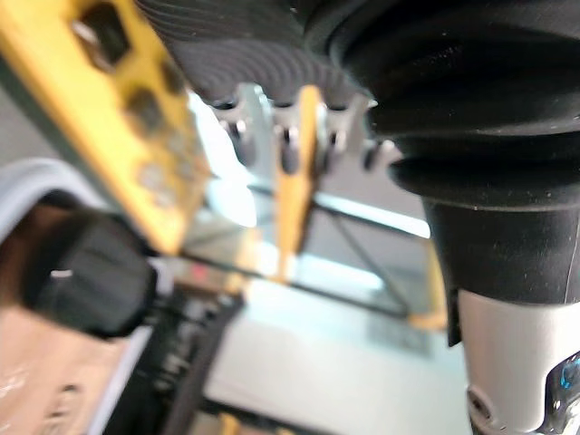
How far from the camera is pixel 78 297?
1.061 ft

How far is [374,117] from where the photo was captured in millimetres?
68

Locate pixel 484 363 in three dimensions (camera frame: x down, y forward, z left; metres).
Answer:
(0.042, 0.083, -0.057)

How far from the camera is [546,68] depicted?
46 millimetres

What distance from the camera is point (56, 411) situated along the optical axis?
0.38 m

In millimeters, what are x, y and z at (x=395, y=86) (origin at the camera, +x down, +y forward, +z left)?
(-31, 61, -22)

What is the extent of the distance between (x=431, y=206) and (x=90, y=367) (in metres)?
0.54

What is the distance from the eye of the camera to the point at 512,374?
0.08m

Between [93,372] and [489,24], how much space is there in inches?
23.10

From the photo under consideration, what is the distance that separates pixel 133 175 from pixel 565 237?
0.95 m

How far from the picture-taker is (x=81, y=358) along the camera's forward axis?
38.9 centimetres

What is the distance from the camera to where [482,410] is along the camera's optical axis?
0.330 feet

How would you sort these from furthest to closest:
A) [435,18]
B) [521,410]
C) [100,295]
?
[100,295], [521,410], [435,18]

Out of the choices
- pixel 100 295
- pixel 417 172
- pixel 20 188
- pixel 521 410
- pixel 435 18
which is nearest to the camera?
pixel 435 18

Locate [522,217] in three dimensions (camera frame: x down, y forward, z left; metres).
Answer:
(-0.002, 0.064, -0.052)

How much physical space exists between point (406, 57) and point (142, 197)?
38.79 inches

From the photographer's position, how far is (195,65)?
0.08m

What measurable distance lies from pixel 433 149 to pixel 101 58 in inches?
29.49

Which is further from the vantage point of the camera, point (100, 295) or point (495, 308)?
point (100, 295)

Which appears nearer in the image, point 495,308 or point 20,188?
point 495,308

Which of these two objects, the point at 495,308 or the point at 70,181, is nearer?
the point at 495,308

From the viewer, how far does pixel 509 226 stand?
66 millimetres

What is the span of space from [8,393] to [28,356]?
3.8 centimetres
